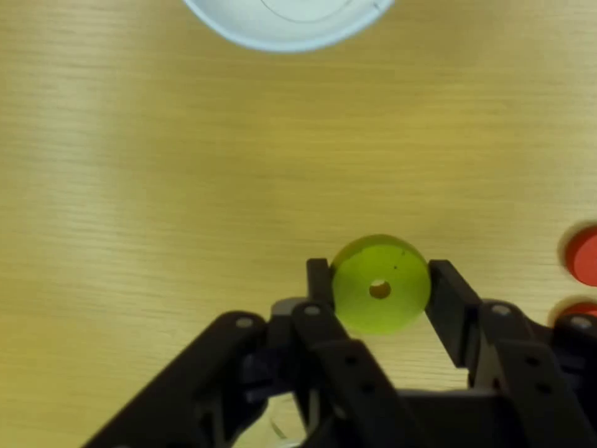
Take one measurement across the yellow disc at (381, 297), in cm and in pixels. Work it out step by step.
Actual size ≈ 3.6 cm
Edges: (375, 235), (386, 334)
Size in the image = √((386 − 375)² + (334 − 235)²) = 100 px
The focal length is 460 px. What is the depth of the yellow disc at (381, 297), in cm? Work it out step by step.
Distance = focal length × actual size / size in the image = 460 × 3.6 / 100 = 16.6 cm
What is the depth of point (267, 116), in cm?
26.1
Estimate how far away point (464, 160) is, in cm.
26.3
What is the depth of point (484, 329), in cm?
11.7
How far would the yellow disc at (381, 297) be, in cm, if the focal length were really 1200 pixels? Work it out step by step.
Distance = focal length × actual size / size in the image = 1200 × 3.6 / 100 = 43.2 cm
